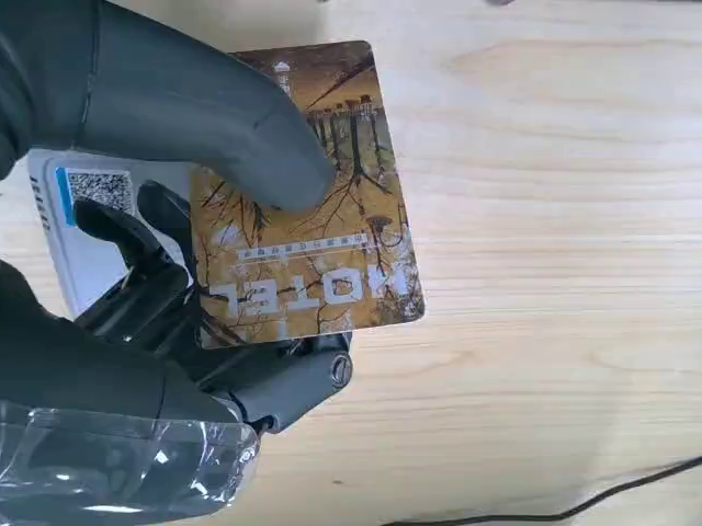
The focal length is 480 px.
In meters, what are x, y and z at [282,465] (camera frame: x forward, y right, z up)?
(0.311, -0.046, -0.135)

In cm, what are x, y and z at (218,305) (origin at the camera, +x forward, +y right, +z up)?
(11.9, -3.4, -1.1)

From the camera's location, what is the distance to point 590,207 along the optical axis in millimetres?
257

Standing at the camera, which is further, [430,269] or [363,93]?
[430,269]

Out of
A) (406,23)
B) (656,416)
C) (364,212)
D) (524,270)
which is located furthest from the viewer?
(656,416)

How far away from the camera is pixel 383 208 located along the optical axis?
125 millimetres

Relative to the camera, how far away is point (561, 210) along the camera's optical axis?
25.4cm

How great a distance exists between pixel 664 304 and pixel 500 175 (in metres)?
0.159

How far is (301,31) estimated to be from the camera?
7.09 inches

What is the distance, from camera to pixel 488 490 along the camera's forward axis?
0.379 m

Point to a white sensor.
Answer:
[87, 237]

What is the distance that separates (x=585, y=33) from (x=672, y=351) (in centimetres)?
23.6

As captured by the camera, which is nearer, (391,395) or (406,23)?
(406,23)

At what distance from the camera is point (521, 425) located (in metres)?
0.344

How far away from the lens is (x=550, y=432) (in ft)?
1.167

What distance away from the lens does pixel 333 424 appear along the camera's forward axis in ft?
0.988

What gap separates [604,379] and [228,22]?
323 mm

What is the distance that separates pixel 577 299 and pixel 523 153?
0.108 meters
